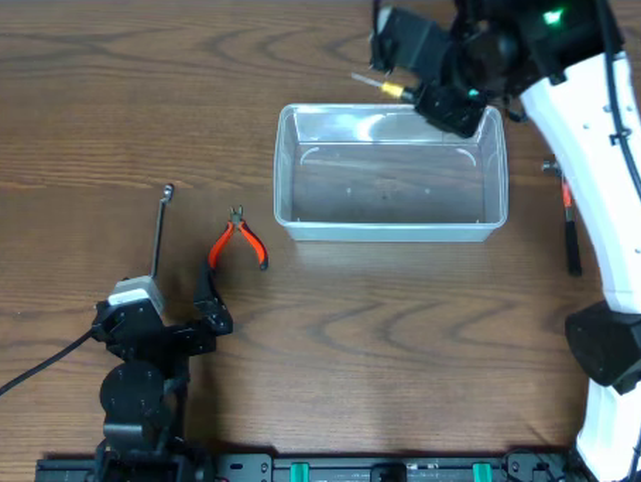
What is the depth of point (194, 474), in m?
0.697
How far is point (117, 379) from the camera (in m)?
0.590
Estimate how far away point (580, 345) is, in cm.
53.6
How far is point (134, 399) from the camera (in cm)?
58.0
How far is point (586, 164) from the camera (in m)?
0.458
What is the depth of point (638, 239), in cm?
44.5
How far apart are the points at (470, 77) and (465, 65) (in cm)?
1.4
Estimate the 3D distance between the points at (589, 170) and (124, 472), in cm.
49.9
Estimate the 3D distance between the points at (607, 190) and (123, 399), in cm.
44.4
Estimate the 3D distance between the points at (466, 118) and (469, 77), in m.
0.063
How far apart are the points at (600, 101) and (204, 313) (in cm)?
46.4
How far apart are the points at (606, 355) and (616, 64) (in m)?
0.218
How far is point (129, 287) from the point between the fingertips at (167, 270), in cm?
4.9
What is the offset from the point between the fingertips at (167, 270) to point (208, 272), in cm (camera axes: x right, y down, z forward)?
5.2, 0.1, -1.5
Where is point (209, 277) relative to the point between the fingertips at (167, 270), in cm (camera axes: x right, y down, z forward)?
5.3, 0.7, -1.2
